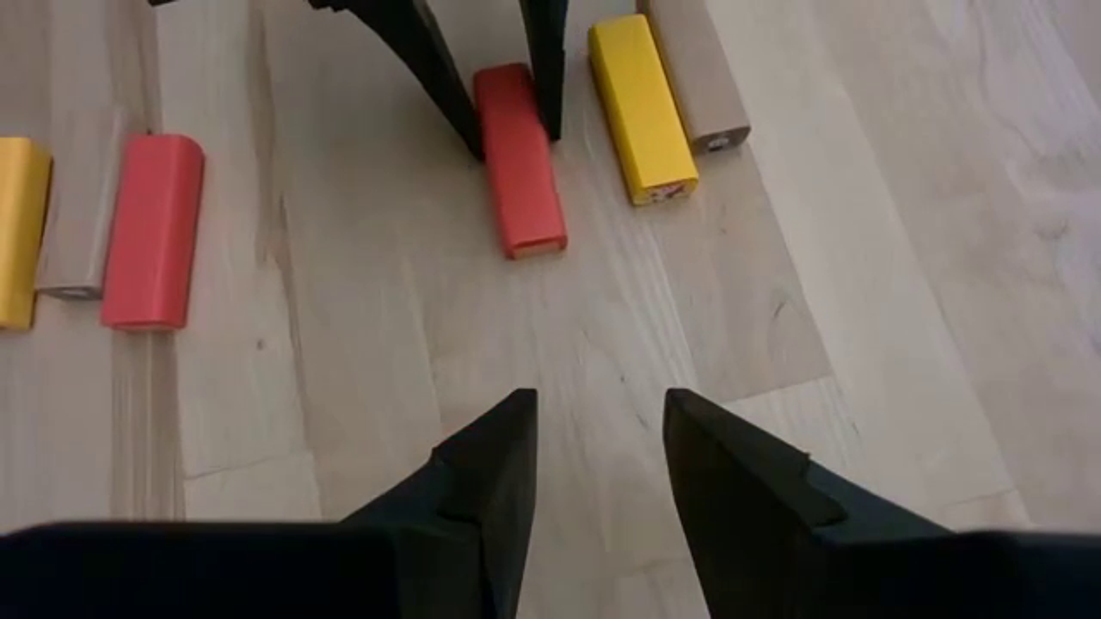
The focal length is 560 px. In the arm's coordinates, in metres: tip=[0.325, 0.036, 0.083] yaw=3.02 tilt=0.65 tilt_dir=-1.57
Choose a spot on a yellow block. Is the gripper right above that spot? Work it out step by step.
Yellow block: pixel (640, 109)
Going straight down, the gripper lands at: (606, 437)
Offset right in the picture: about 0.015 m
Offset up in the picture: about 0.121 m
Picture right, in the arm's axes = (cos(yaw), sin(yaw)) = (cos(3.02), sin(3.02)) = (-0.993, 0.121)
Picture up, in the arm's axes = (-sin(yaw), cos(yaw)) = (-0.121, -0.993)
Move = offset right * picture right + offset up * picture up = 0.015 * (-0.993, 0.121) + 0.121 * (-0.121, -0.993) = (-0.030, -0.118) m
Goal = tip + move = (0.325, 0.036) + (-0.030, -0.118) = (0.295, -0.082) m
Length of the move = sqrt((-0.030)^2 + (-0.118)^2) = 0.122 m
Lined up (within 0.02 m)? 0.122 >= 0.02, so no
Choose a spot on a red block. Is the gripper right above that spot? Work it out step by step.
Red block: pixel (147, 281)
Going straight down, the gripper lands at: (606, 437)
Offset right in the picture: about -0.165 m
Offset up in the picture: about 0.053 m
Picture right, in the arm's axes = (cos(yaw), sin(yaw)) = (cos(3.02), sin(3.02)) = (-0.993, 0.121)
Picture up, in the arm's axes = (-sin(yaw), cos(yaw)) = (-0.121, -0.993)
Move = offset right * picture right + offset up * picture up = -0.165 * (-0.993, 0.121) + 0.053 * (-0.121, -0.993) = (0.157, -0.073) m
Goal = tip + move = (0.325, 0.036) + (0.157, -0.073) = (0.482, -0.037) m
Length of the move = sqrt(0.157^2 + (-0.073)^2) = 0.173 m
Lined up (within 0.02 m)? 0.173 >= 0.02, so no
